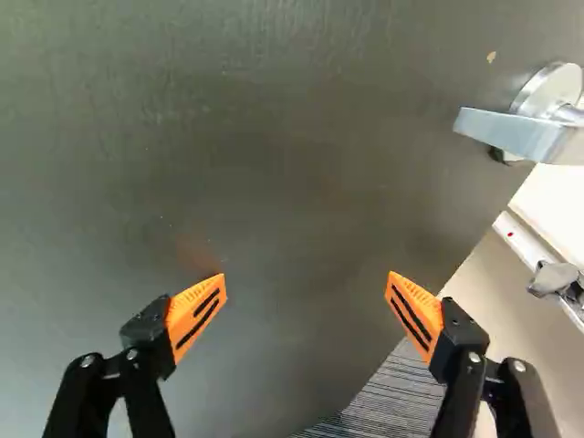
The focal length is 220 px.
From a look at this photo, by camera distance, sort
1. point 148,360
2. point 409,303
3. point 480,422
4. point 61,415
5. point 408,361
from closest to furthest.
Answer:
1. point 61,415
2. point 148,360
3. point 409,303
4. point 480,422
5. point 408,361

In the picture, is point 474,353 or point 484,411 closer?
point 474,353

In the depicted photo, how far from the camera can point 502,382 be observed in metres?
0.097

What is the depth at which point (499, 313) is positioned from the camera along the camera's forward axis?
32.19 inches

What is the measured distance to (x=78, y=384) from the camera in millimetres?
87

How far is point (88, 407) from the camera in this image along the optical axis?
84mm

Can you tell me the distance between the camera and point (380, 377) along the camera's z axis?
2.988 ft

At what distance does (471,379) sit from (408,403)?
3.409ft

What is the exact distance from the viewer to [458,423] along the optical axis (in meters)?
0.076

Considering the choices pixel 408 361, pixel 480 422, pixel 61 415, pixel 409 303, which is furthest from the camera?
pixel 408 361

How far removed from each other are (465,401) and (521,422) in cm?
2.1

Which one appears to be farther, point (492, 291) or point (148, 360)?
point (492, 291)

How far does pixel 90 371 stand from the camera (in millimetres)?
93

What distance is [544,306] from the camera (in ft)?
2.198

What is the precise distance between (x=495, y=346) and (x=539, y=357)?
162 mm

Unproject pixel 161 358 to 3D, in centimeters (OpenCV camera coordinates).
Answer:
(-7.2, 6.7, 11.2)

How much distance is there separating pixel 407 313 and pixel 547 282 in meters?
0.577

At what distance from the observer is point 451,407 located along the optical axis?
8.2 cm

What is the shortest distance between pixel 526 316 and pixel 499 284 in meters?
0.159

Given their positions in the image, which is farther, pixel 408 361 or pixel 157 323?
pixel 408 361

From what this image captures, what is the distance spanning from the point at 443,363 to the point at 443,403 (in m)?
0.031

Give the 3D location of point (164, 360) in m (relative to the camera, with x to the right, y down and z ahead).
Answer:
(-0.072, 0.070, 0.114)

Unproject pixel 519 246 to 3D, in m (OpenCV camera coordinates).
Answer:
(0.623, 0.048, 0.600)
